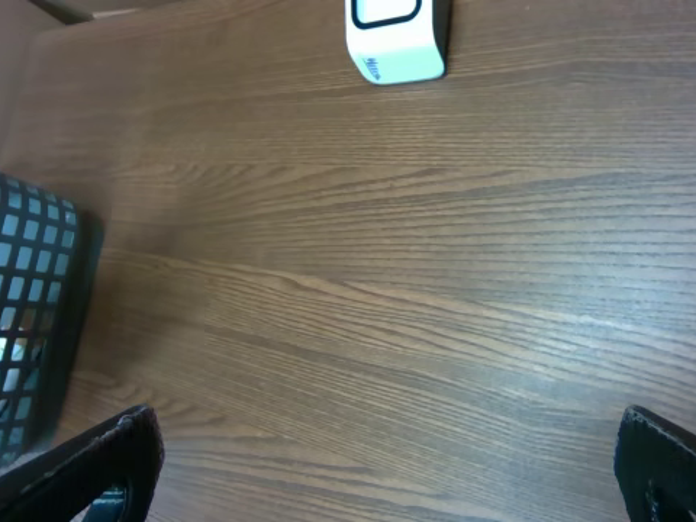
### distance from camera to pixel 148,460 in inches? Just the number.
3.7

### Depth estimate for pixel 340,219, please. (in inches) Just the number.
19.4

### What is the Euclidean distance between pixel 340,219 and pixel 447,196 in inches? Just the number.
4.6

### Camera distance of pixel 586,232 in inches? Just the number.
14.5

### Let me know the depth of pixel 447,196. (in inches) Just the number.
17.1

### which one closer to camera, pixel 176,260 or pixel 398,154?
pixel 398,154

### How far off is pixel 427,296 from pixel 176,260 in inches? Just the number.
13.3

